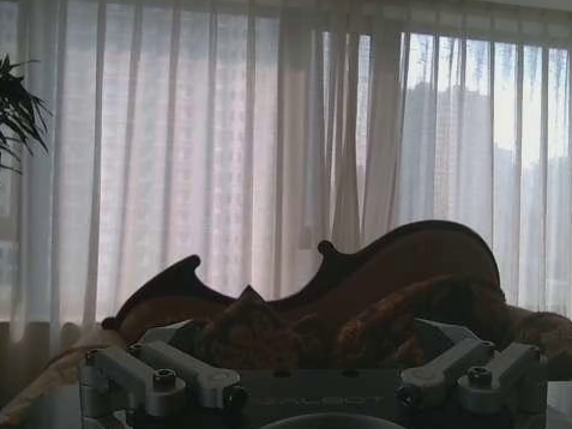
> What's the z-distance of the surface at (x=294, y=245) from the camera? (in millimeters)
2633 mm.
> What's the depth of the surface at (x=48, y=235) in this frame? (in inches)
95.5 in.
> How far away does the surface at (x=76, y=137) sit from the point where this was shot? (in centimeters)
245.4 cm.
